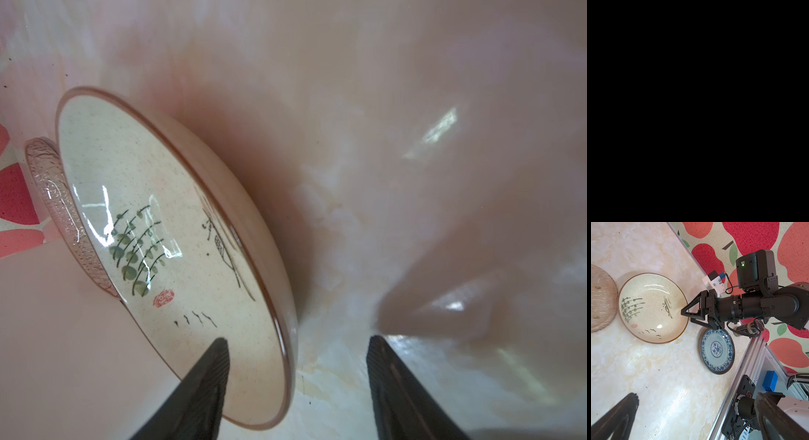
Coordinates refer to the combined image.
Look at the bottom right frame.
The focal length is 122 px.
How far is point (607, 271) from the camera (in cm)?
29.8
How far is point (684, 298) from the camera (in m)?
0.365
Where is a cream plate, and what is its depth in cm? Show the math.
Position in the image: (652, 308)
Edges: (653, 273), (653, 343)
Size in pixels = 343 - 273 = 70 px
Physical size ~ 17.7 cm
Distance from the camera = focal length * physical size / size in pixels = 122 * 17.7 / 70 = 30.8 cm
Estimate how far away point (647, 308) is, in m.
0.330
